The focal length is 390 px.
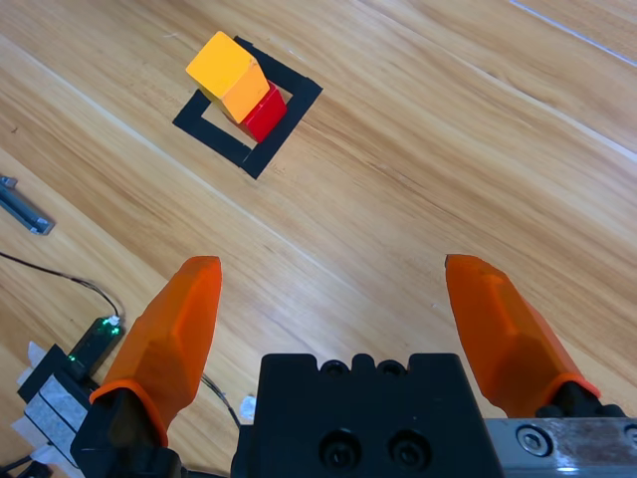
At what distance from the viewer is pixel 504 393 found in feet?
0.356

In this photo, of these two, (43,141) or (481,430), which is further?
(43,141)

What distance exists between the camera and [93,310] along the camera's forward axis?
0.353 m

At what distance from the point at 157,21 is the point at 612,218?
0.447 m

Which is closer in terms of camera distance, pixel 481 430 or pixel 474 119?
pixel 481 430

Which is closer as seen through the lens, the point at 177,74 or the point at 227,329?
the point at 227,329

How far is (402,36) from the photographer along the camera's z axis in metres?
0.347

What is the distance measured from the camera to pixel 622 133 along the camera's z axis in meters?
0.313

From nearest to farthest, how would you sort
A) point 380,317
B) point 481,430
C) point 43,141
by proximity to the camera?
point 481,430 < point 380,317 < point 43,141

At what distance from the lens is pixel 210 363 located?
33.4 cm

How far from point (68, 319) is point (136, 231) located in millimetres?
102

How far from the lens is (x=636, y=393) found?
0.291 m

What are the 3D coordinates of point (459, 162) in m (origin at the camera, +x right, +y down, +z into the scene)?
(0.119, -0.071, 0.328)

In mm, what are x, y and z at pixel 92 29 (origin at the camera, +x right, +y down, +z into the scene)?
(-228, -220, 389)

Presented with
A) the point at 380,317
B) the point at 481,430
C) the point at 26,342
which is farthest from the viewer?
the point at 26,342

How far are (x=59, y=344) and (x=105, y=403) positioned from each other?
0.335m

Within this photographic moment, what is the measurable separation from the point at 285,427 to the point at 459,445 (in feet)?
0.098

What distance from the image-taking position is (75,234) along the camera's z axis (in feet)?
1.195

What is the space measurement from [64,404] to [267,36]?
14.64 inches

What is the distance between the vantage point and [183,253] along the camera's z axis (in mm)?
349

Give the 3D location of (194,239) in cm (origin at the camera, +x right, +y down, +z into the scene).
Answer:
(-11.1, -0.7, 34.9)

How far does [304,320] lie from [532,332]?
9.52 inches

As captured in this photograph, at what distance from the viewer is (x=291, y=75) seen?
356mm
